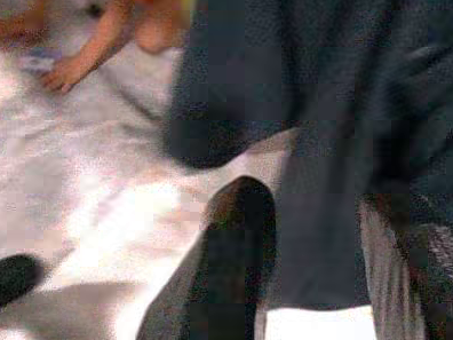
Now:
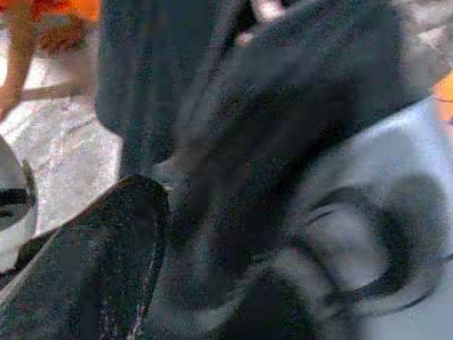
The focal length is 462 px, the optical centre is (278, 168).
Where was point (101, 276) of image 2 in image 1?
on the gripper
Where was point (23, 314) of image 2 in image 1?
on the gripper
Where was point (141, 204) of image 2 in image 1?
on the gripper
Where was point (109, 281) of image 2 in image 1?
on the gripper
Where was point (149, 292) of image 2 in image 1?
on the gripper
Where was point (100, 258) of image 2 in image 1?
on the gripper
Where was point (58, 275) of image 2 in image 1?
on the gripper
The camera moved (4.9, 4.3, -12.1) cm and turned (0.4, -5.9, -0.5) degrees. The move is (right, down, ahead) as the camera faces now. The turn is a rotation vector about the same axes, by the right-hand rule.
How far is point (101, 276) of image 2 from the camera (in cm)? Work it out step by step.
In image 1: it moves with the camera, so can't triangulate
Depth ≈ 6.6 cm
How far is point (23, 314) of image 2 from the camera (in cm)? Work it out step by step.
In image 1: it moves with the camera, so can't triangulate
Depth ≈ 5.8 cm
